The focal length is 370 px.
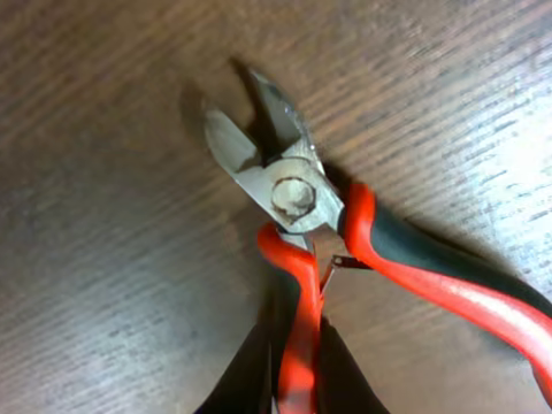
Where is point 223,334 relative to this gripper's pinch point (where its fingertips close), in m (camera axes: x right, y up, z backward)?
(-0.017, 0.002, -0.002)

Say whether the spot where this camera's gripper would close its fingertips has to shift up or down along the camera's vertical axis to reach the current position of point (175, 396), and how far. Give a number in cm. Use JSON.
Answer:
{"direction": "down", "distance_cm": 2.0}

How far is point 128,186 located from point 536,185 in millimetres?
85

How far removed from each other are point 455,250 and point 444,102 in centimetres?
3.2

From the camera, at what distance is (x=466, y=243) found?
3.24 inches

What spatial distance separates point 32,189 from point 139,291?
0.106ft

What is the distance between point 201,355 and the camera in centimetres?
10.1

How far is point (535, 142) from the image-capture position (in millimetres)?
71

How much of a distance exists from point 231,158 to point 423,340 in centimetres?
7.0

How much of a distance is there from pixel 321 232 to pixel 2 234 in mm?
70

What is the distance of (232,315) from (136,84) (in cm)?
5.7

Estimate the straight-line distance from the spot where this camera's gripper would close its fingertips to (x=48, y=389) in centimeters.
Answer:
7.2

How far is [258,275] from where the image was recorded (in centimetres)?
8.8

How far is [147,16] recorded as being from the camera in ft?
0.208

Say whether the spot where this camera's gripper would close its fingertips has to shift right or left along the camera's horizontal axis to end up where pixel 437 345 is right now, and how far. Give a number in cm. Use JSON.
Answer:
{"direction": "right", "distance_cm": 3.9}

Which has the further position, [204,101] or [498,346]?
[498,346]

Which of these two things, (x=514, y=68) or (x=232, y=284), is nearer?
(x=514, y=68)

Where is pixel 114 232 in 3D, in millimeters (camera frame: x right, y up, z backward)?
(-35, -6, -83)

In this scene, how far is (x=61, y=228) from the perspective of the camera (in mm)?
83

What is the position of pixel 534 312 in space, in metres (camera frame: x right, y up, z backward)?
(0.055, -0.022, -0.076)

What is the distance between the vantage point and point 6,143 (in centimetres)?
7.4

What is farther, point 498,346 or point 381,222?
point 498,346

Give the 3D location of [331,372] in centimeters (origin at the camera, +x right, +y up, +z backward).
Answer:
(1.0, -3.0, -6.8)

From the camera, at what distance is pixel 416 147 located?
0.237 feet

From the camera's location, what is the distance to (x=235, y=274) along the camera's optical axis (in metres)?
0.088
